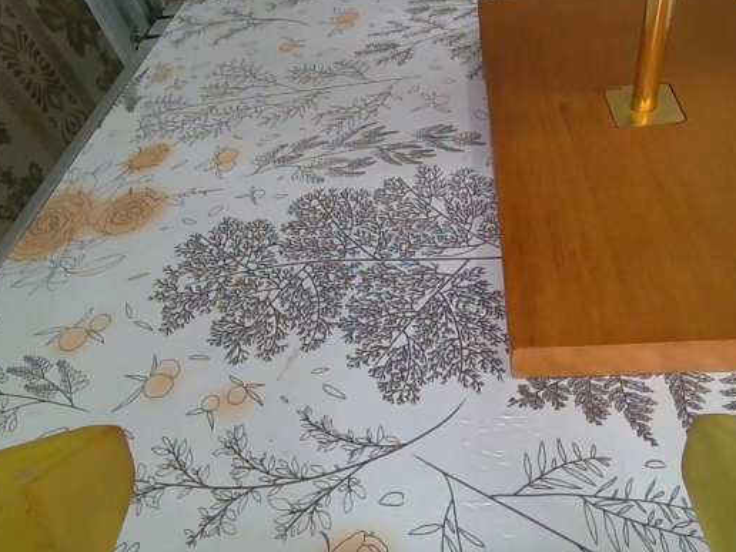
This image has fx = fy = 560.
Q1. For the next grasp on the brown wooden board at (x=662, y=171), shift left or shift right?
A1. Right

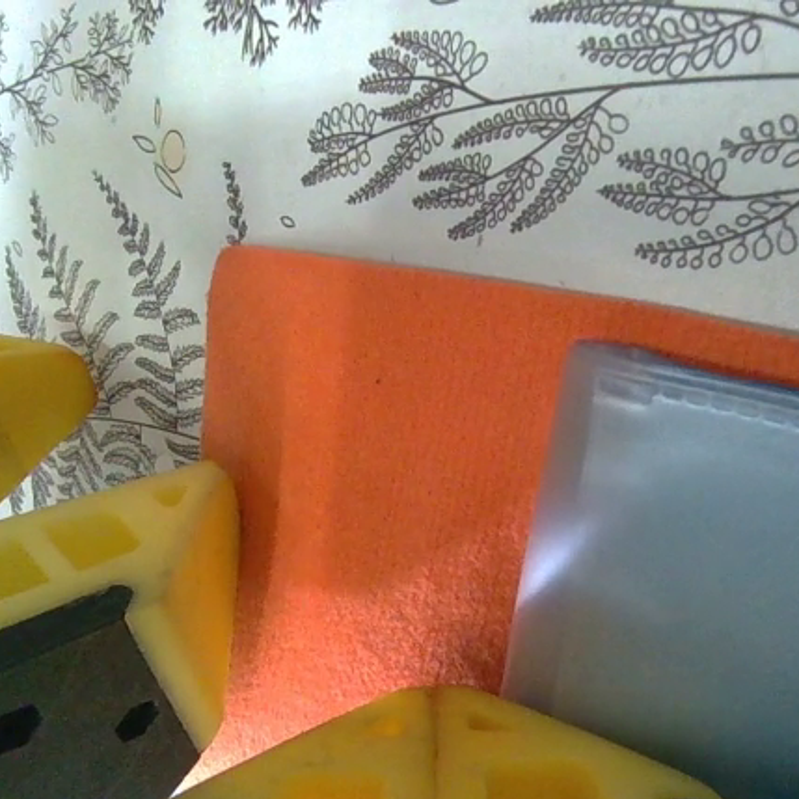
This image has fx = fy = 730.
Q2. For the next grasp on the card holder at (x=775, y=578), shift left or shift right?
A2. Right

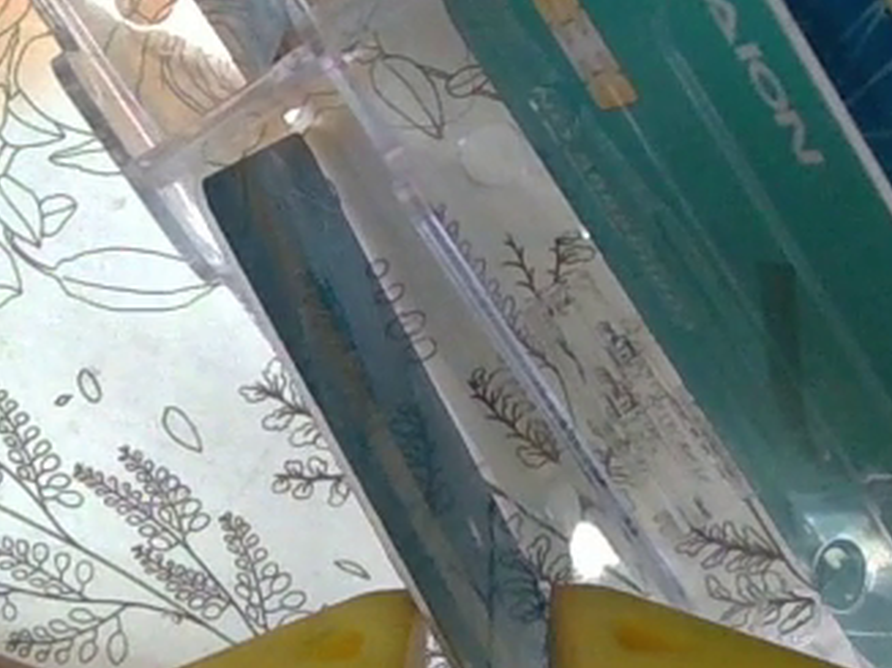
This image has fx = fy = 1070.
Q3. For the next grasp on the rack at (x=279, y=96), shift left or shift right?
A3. Left

